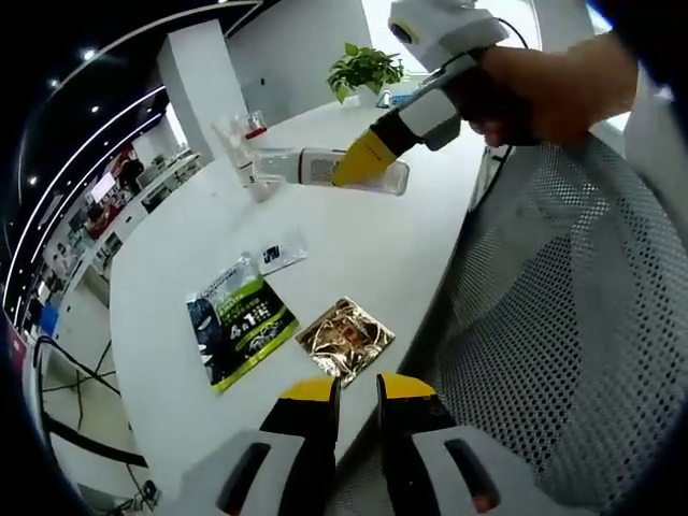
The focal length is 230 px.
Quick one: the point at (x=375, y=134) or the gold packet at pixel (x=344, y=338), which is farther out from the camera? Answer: the gold packet at pixel (x=344, y=338)
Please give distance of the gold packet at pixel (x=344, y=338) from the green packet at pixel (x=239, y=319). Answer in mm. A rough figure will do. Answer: 119 millimetres
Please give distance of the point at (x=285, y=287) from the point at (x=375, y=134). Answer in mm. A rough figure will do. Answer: 178 millimetres
